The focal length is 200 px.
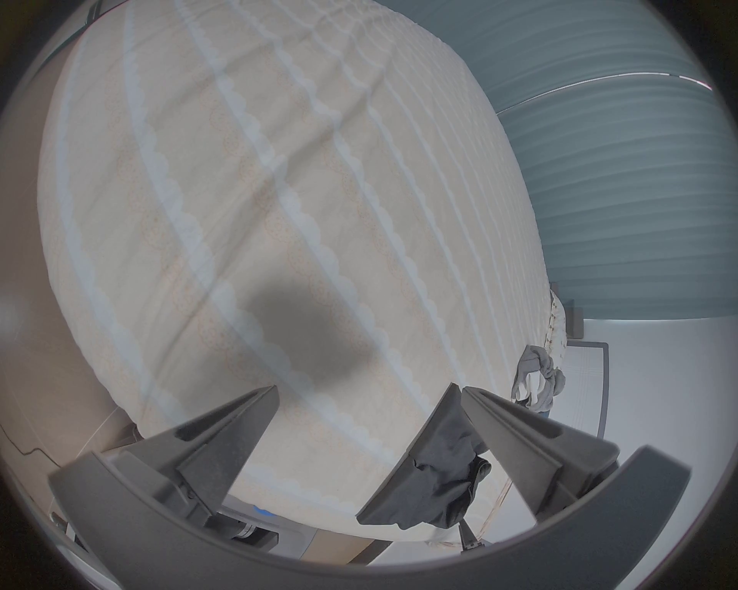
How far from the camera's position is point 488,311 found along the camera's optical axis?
33.9cm

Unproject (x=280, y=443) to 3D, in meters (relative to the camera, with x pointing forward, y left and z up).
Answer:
(0.123, 0.067, -0.113)

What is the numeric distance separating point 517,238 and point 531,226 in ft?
1.28

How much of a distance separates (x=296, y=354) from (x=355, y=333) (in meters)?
0.05

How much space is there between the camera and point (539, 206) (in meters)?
1.05

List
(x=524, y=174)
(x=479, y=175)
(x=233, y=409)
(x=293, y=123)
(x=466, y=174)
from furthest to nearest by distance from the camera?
1. (x=524, y=174)
2. (x=479, y=175)
3. (x=466, y=174)
4. (x=293, y=123)
5. (x=233, y=409)

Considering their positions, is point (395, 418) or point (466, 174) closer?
point (395, 418)

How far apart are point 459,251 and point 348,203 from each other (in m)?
0.19

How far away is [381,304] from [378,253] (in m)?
0.05

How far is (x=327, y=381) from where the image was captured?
15.1cm

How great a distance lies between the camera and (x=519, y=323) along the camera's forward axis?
490mm

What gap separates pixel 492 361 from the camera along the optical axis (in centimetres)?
35.7

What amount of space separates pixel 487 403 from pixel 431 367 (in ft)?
0.56

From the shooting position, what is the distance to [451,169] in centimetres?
28.0

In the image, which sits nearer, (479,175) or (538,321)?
(479,175)

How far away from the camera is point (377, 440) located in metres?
0.18

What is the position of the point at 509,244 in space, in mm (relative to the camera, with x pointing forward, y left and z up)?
(450, -372, 132)

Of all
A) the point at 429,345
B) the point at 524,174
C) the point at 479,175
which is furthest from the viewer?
the point at 524,174

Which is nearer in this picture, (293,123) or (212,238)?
(212,238)

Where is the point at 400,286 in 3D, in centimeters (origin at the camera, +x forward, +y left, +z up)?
(20.1, -3.3, 0.9)

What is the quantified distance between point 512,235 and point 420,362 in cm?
50.1

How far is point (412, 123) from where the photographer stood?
22.6 centimetres

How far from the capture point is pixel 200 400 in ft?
0.31
